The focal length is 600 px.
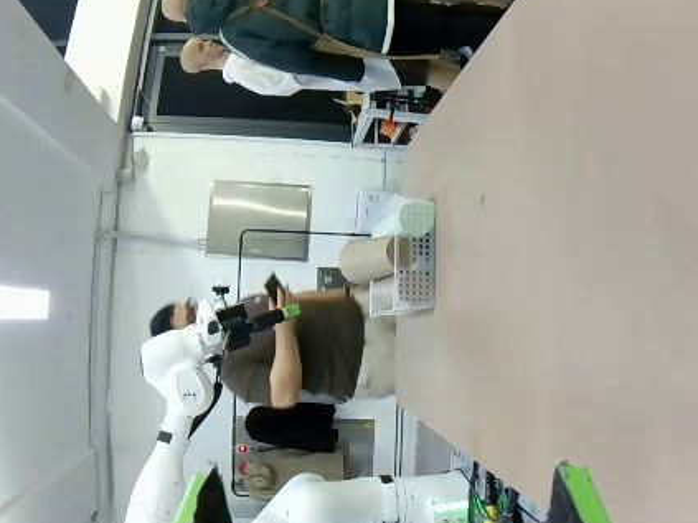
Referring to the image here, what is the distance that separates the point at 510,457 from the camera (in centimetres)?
65.2

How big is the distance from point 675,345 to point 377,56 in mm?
2217

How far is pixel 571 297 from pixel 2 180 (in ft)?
9.274

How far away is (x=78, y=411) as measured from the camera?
3.747m

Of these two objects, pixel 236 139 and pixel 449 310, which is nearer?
pixel 449 310

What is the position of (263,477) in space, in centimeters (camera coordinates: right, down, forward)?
(-63.7, 155.8, 413.7)

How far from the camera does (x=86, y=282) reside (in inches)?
152.96

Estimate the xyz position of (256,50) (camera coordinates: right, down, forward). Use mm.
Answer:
(-350, -792, 2142)

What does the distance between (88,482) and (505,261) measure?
13.362 feet

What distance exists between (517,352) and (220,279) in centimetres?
395.0

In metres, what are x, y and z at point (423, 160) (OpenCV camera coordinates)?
(0.147, -0.203, 1.187)

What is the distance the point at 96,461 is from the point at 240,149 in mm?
2618

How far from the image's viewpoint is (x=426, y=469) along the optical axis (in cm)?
412.9

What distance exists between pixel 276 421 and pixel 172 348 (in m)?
3.143

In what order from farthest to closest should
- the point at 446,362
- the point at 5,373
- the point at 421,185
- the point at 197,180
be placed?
the point at 197,180, the point at 5,373, the point at 421,185, the point at 446,362

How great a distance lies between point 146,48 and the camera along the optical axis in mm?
4676

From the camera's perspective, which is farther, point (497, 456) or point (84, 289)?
point (84, 289)

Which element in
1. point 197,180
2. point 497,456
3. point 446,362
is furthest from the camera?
point 197,180

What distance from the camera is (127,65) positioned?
14.357 feet

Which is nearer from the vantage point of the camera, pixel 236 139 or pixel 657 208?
pixel 657 208

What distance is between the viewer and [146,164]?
4.552 m

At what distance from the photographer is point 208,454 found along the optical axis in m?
4.302

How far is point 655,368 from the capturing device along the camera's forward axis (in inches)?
15.44
